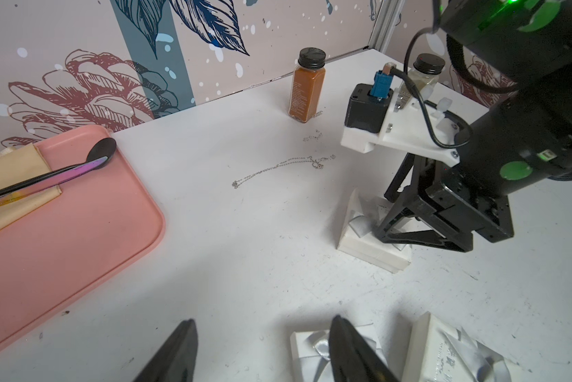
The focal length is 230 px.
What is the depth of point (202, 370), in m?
0.214
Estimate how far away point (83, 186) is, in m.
0.327
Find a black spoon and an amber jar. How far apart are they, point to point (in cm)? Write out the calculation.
Black spoon: pixel (104, 148), depth ≈ 35.3 cm
Amber jar: pixel (309, 72), depth ≈ 37.4 cm
Offset in the image plane ≈ 33.7 cm
Depth offset = 37.4 - 35.3 = 2.1 cm
Distance = sqrt(offset in the image plane^2 + depth offset^2) = sqrt(33.7^2 + 2.1^2) = 33.8 cm
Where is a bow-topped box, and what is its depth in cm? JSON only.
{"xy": [458, 375], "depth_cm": 18.8}
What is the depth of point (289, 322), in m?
0.241
